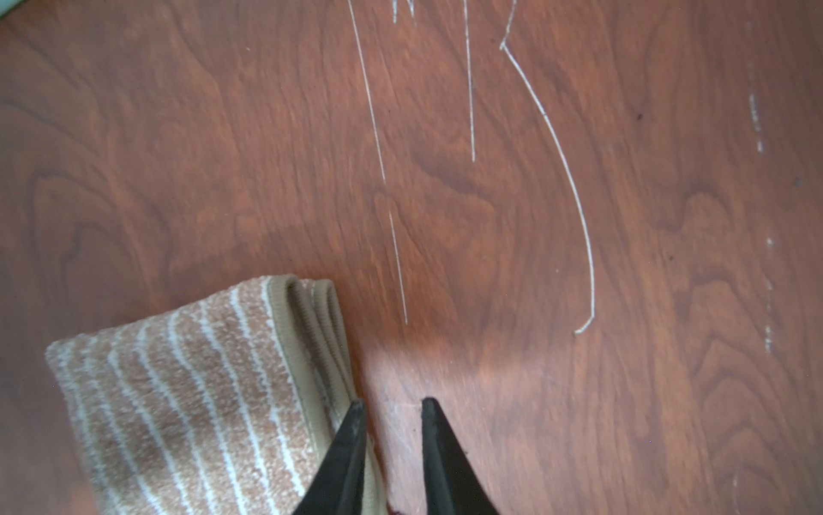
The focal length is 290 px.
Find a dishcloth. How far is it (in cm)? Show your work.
Position in the image: (187, 401)
Opposite edges: (82, 457), (351, 370)
Size in the image = √((351 - 82)² + (457 - 370)²) = 283 px
Physical size ≈ 12.5 cm
Depth = focal length · physical size / size in the image = 290 · 12.5 / 283 = 12.8 cm
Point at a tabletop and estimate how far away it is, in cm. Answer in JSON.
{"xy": [579, 222], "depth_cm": 12.0}
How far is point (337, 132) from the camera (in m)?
0.127
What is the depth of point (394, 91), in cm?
12.4
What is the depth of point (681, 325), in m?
0.119
